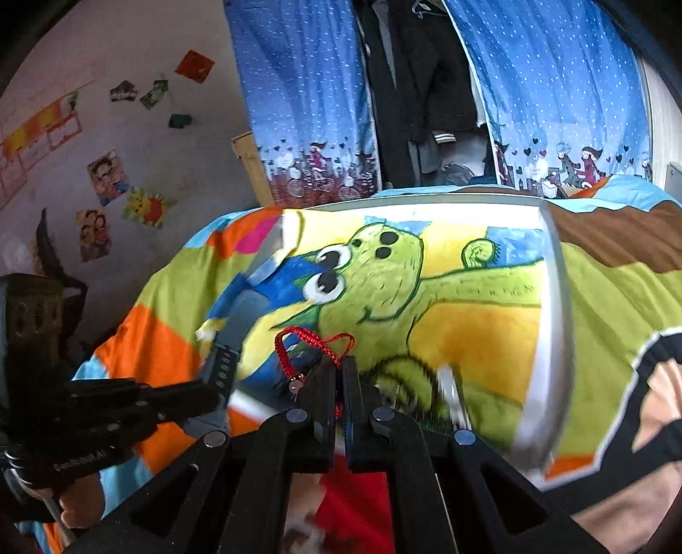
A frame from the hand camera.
Pixel [439, 86] and pixel [347, 193] differ in depth, and the closer of them is pixel [439, 86].
Depth-wise, pixel [532, 158] exceeds pixel [185, 358] by 9.4 in.
From the lens, pixel [455, 422] is about 6.4 in away.
In the depth comparison of pixel [166, 250] and pixel [506, 182], the closer one is pixel [506, 182].
The vector from pixel [506, 182] to pixel [439, 86] has a length of 15.7 in.
The distance of pixel [347, 193] from pixel [532, 158] is about 29.2 in.
